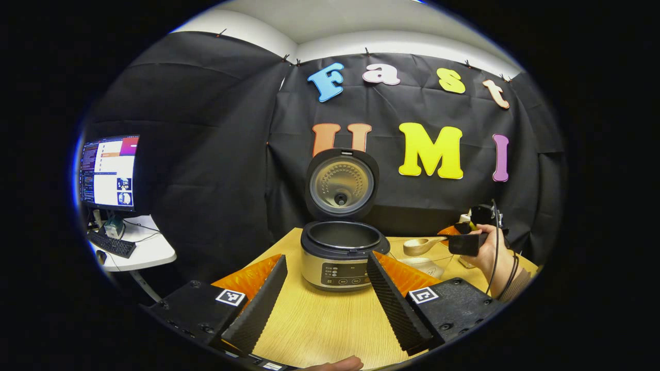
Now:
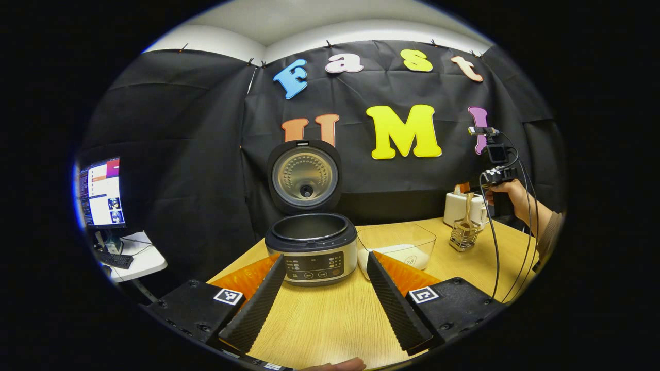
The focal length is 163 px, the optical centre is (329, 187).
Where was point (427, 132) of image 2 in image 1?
[453, 155]
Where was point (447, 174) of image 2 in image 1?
[464, 197]
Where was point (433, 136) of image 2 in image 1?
[457, 159]
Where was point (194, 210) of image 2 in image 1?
[210, 201]
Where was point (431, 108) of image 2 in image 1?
[460, 132]
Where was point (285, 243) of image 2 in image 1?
[322, 249]
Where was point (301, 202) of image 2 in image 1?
[334, 209]
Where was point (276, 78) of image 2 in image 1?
[311, 79]
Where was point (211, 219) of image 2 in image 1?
[226, 212]
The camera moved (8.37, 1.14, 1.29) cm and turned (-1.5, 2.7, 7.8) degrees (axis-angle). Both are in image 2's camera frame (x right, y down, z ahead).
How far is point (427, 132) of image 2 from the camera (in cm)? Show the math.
Same point in image 1: (453, 155)
Lens distortion: too large to triangulate
Estimated depth ≈ 60.1 cm
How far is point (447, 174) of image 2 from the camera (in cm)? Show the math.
Same point in image 1: (464, 197)
Lens distortion: too large to triangulate
Estimated depth ≈ 60.8 cm
